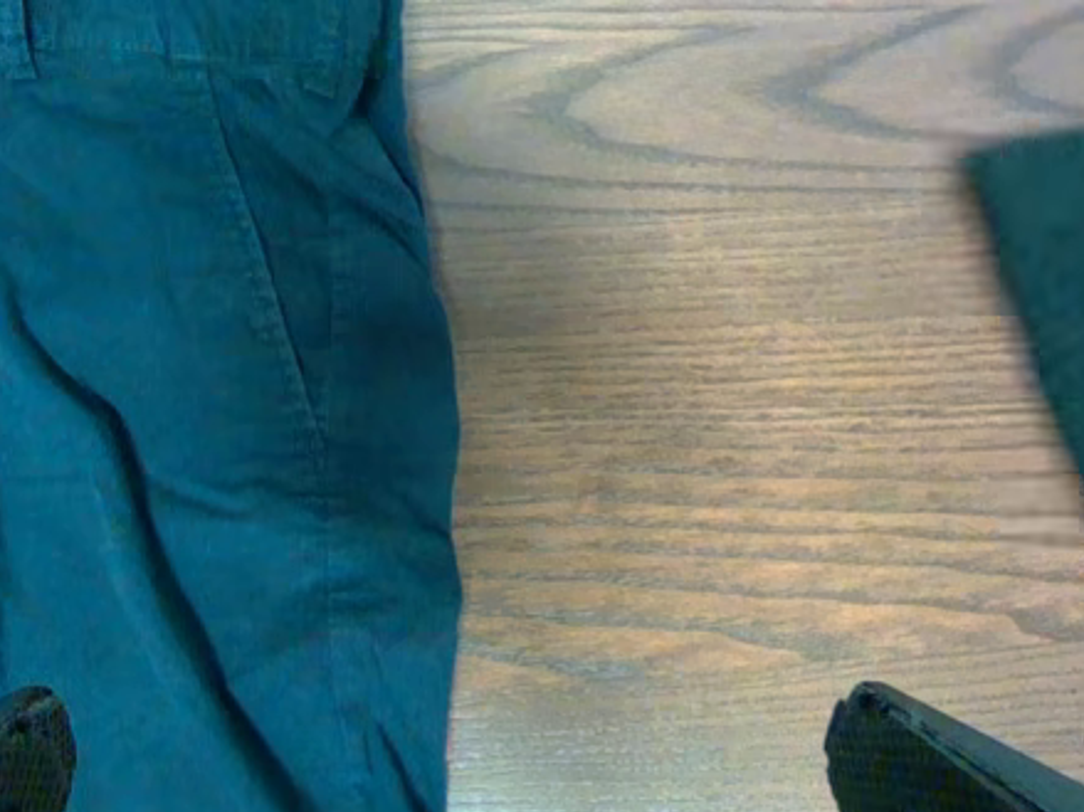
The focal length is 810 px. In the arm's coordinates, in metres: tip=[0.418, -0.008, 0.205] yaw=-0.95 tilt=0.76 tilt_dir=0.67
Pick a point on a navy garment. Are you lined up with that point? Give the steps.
Navy garment: at (77, 452)
Where the gripper would land if lowered straight down: (472, 709)
Error right in the picture ~ -0.128 m
Error up in the picture ~ 0.078 m
Picture right, in the arm's axes = (cos(yaw), sin(yaw)) = (cos(-0.95), sin(-0.95)) = (0.582, -0.813)
Picture up, in the arm's axes = (-sin(yaw), cos(yaw)) = (0.813, 0.582)
Move = error right * picture right + error up * picture up = -0.128 * (0.582, -0.813) + 0.078 * (0.813, 0.582) = (-0.011, 0.149) m
Goal = tip + move = (0.418, -0.008) + (-0.011, 0.149) = (0.407, 0.141) m
Distance to move = sqrt((-0.011)**2 + 0.149**2) = 0.149 m
Lined up (within 0.02 m)? 0.149 >= 0.02, so no
